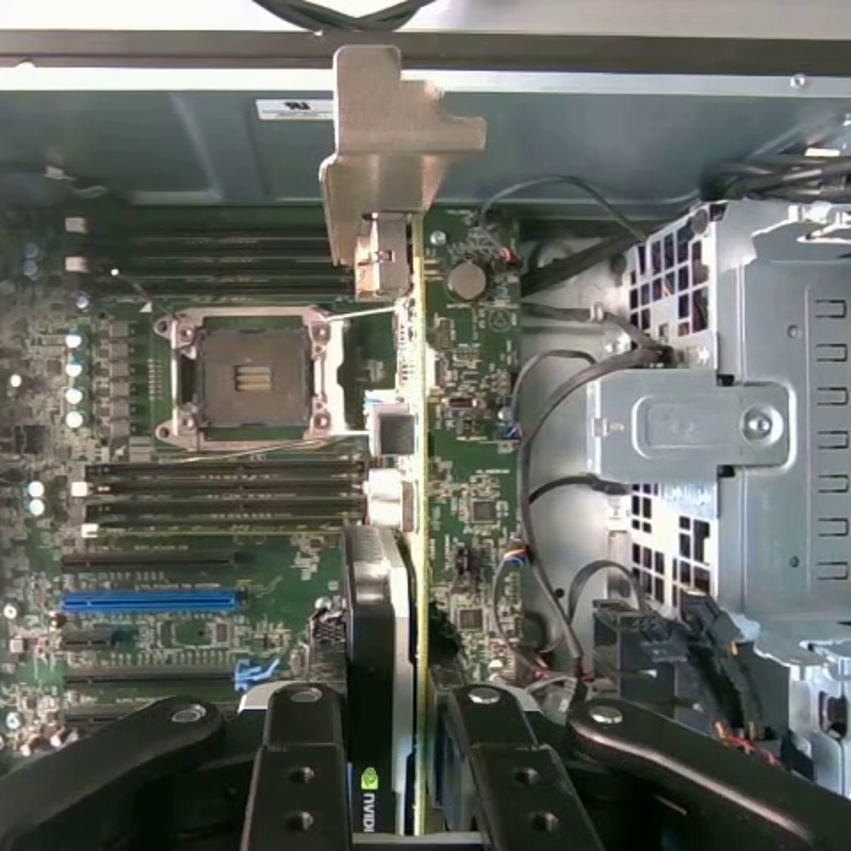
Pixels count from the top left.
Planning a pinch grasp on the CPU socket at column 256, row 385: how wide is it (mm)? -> My estimate is 87 millimeters.
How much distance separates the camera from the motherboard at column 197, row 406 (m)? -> The depth is 0.367 meters.
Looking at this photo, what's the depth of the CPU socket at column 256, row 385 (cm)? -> I'd say 36.9 centimeters.
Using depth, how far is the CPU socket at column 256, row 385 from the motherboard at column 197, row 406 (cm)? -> Best guess: 3.3 centimeters.
